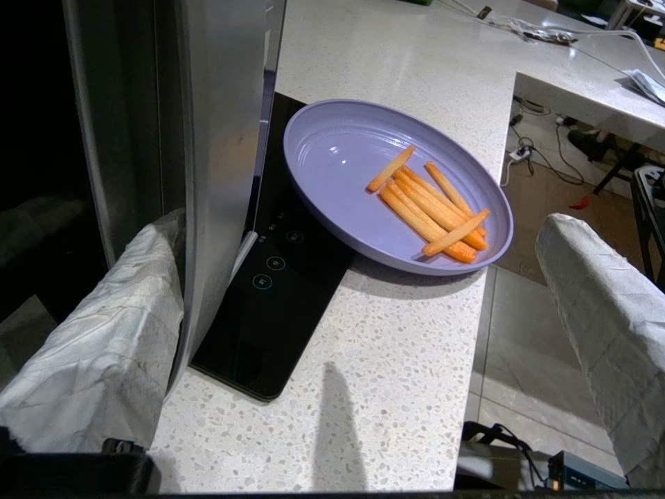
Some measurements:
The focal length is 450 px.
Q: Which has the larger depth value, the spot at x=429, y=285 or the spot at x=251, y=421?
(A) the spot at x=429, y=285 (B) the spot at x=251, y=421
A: A
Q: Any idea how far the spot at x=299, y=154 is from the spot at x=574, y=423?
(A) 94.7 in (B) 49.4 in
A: B
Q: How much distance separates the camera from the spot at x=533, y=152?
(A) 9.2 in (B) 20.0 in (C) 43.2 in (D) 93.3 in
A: D
